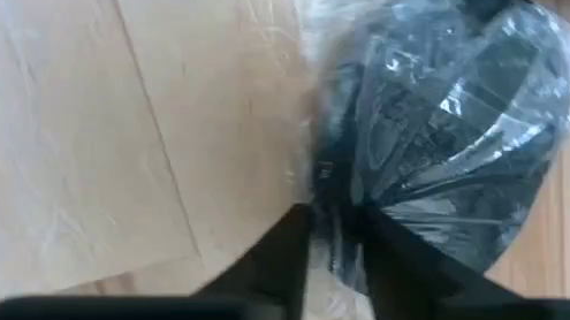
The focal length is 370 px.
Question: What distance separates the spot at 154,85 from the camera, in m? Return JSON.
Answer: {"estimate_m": 0.094}

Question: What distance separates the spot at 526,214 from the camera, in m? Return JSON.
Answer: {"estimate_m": 0.111}

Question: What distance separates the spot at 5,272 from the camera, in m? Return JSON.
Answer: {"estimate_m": 0.102}

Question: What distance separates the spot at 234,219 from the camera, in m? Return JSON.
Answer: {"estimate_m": 0.106}

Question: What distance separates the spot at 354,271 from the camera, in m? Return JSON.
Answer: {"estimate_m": 0.108}

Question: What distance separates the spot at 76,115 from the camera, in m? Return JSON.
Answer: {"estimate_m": 0.094}

